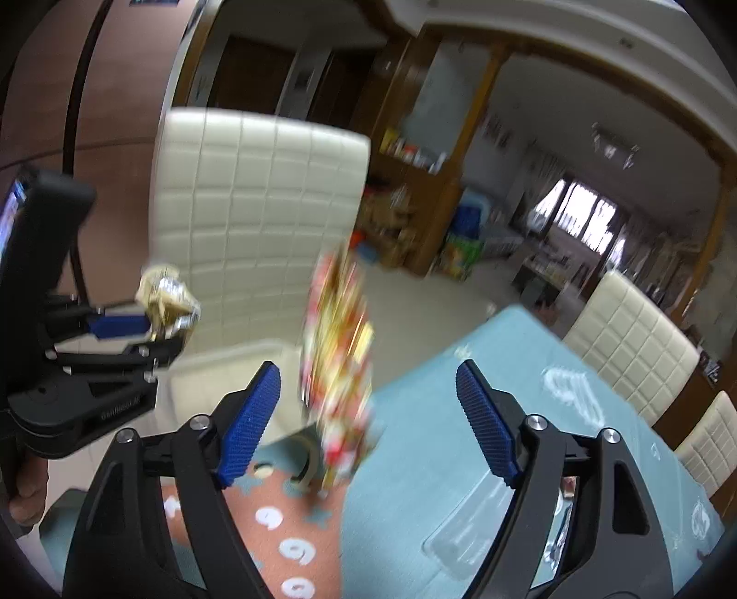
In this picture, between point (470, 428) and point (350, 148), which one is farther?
point (350, 148)

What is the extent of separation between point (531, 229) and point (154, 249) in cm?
600.4

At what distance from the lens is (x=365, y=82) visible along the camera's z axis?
214.8 cm

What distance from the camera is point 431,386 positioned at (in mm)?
290

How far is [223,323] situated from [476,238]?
2552 millimetres

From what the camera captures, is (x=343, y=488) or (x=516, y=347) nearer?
(x=343, y=488)

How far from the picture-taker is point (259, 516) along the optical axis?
130 millimetres

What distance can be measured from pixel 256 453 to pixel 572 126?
4596mm

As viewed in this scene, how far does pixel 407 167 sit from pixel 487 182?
8.956 feet

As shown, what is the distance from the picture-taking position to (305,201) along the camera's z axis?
1.543ft

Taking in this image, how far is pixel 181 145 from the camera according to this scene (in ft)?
0.94

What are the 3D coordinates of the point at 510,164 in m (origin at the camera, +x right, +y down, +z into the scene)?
(2.615, -2.406, 4.339)

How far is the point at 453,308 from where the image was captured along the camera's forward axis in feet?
6.96

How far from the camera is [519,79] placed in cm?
228.8

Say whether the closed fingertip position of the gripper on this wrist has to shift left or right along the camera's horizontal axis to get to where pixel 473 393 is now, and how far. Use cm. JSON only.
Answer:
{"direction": "right", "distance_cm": 4.0}

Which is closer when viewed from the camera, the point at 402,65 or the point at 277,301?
the point at 277,301

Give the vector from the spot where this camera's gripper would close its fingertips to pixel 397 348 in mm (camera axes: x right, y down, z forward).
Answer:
(163, 252, 1414)

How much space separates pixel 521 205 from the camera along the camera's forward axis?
4.95m

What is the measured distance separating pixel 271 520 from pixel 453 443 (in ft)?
0.56

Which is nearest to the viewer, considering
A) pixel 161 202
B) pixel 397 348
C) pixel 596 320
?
pixel 161 202

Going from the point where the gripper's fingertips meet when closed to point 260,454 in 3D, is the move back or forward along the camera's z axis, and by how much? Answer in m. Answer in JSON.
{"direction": "forward", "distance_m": 0.044}

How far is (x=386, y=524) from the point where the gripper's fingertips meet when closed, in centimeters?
12.7

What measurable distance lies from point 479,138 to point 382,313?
10.363 ft

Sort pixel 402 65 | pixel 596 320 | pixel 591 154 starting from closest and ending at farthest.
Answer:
pixel 596 320 → pixel 402 65 → pixel 591 154

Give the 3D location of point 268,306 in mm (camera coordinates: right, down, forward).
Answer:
(-200, 22, 548)

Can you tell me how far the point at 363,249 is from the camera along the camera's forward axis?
234.1 cm

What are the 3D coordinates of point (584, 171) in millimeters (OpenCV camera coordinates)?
(4170, -2388, 3900)
